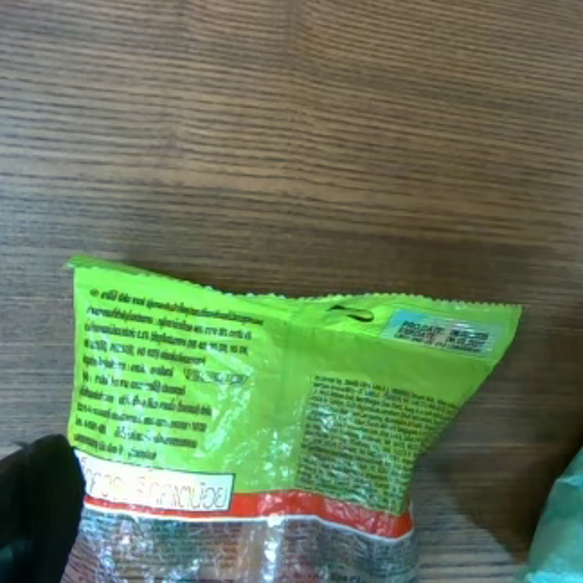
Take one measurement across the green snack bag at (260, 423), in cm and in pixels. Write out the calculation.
Actual size ~ 11.8 cm
Edge pixels: (71, 419), (443, 427)
Size in pixels = sqrt((443 - 71)**2 + (427 - 419)**2) = 372 px
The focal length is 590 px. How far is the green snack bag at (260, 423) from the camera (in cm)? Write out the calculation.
Distance from the camera = focal length * actual size / size in pixels = 590 * 11.8 / 372 = 18.7 cm
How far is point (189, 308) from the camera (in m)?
0.174
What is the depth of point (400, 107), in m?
0.217
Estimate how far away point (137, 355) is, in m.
0.171
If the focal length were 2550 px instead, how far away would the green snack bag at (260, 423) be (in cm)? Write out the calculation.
Distance from the camera = focal length * actual size / size in pixels = 2550 * 11.8 / 372 = 80.9 cm
